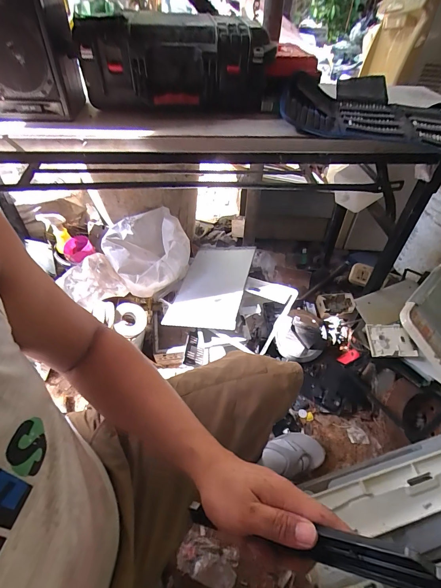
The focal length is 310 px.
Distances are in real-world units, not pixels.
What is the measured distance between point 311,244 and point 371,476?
3.559ft

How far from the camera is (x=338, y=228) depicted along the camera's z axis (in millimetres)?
1206

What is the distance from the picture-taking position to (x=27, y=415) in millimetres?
240

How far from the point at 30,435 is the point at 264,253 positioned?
116.8 centimetres

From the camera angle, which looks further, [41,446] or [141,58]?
[141,58]

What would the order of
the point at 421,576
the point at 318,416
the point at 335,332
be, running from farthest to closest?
the point at 335,332 → the point at 318,416 → the point at 421,576

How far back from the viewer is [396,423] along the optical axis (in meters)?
0.784

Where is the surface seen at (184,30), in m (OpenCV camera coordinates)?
(-0.071, -0.521, 0.605)

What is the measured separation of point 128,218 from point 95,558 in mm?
964

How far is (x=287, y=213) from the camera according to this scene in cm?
136.6

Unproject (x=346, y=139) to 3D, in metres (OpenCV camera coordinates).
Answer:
(0.234, -0.286, 0.568)

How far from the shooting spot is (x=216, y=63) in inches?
22.11

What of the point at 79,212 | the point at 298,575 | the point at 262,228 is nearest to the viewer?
the point at 298,575

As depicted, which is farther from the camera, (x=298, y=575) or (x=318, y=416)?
(x=318, y=416)

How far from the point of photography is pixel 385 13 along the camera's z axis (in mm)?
1007

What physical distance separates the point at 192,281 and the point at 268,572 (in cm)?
82.6

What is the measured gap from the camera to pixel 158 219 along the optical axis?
110.3 cm

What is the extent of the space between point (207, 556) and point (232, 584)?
7.3cm

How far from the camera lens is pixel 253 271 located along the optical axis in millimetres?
1206

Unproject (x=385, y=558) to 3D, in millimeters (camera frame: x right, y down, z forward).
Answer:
(116, 186, 215)

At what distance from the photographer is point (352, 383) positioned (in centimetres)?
88.3

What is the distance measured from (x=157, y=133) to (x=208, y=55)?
172 millimetres

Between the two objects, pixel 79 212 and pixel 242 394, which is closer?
pixel 242 394
